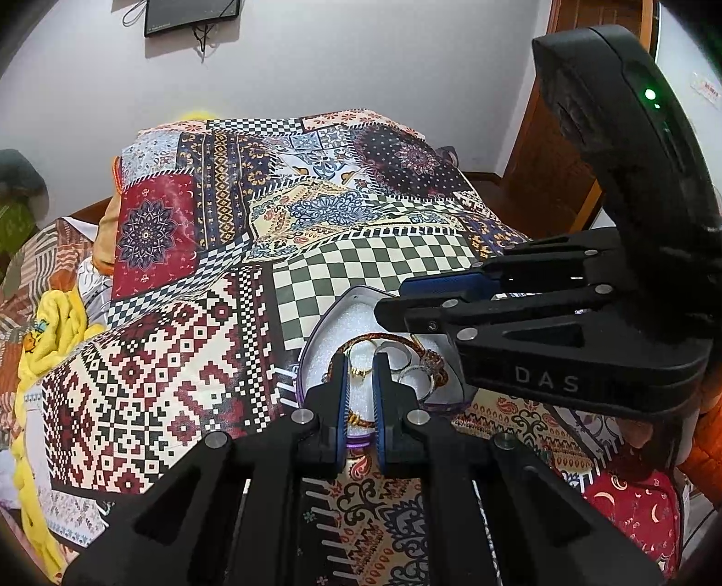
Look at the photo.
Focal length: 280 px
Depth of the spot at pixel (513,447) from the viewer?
From the viewpoint of this photo, the spot at pixel (513,447) is 62 mm away.
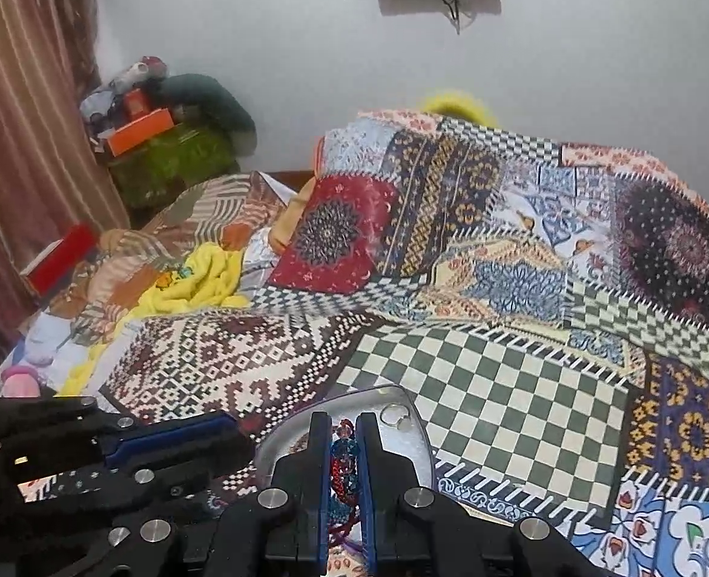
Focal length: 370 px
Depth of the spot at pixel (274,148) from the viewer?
From the viewpoint of this photo, the spot at pixel (274,148) is 1648 mm away.
